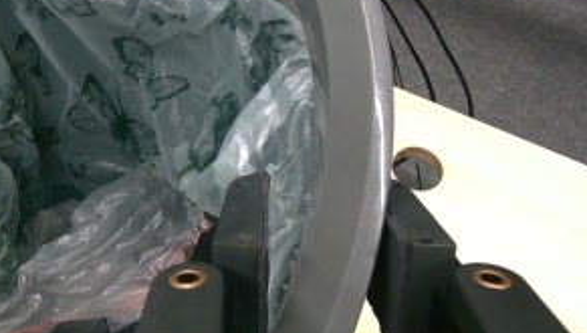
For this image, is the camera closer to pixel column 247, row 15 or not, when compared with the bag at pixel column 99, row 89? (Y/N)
Y
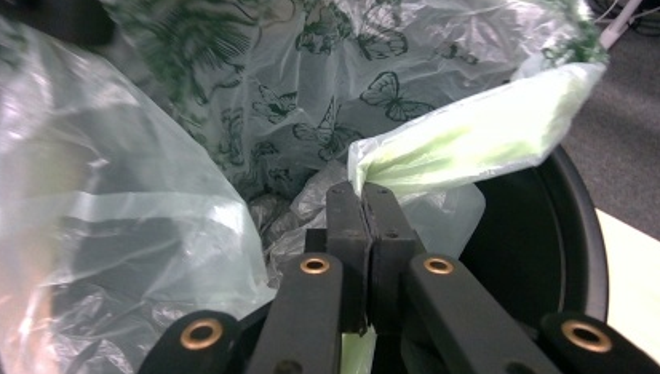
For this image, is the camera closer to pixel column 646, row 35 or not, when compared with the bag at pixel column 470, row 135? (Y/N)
N
